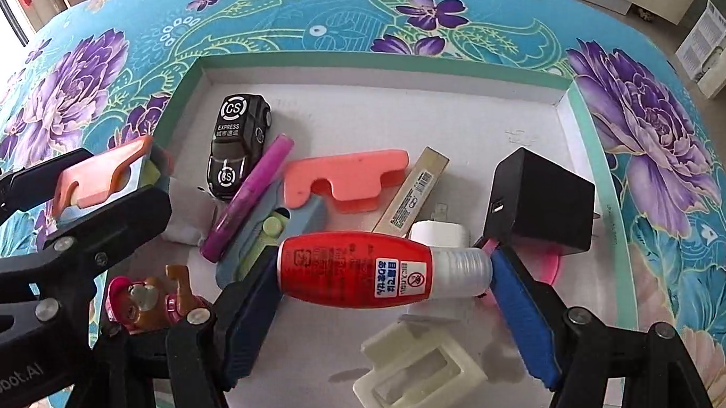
nearer item, the black toy car seen at (234, 140) vs the red bottle seen at (355, 267) = The red bottle.
the purple marker seen at (251, 196) z distance from camera = 16.7 cm.
sensor-to-tray seen at (387, 60) distance = 21.7 cm.
